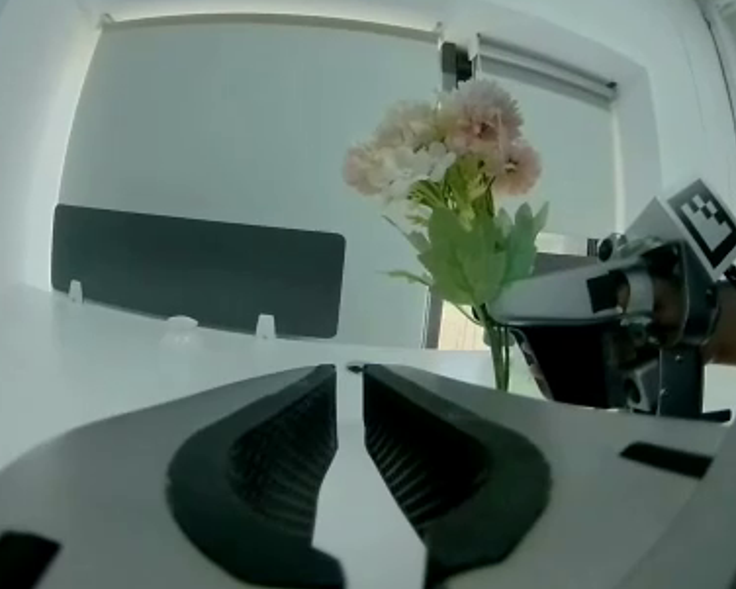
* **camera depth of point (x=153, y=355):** 0.468 m
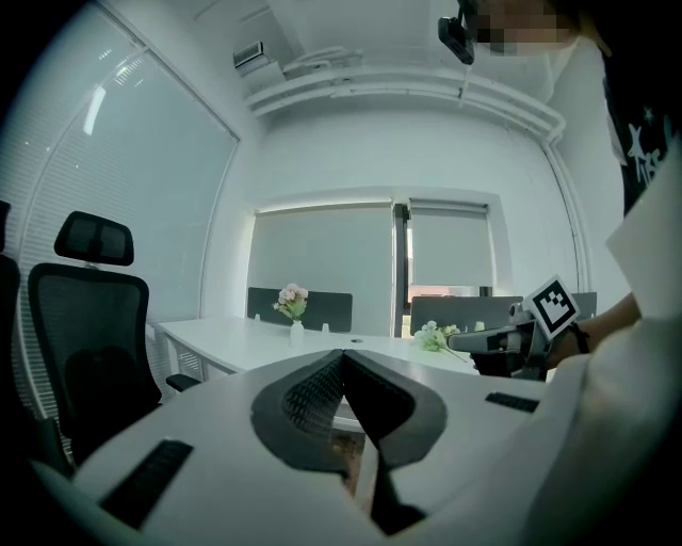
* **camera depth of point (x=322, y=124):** 1.252 m
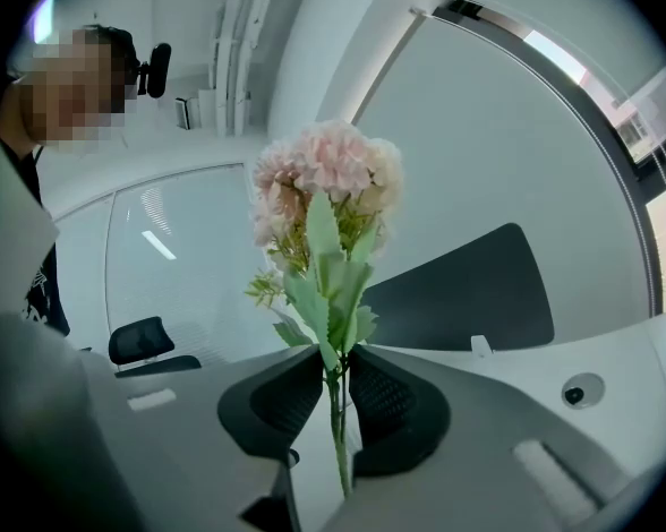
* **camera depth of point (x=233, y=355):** 0.856 m
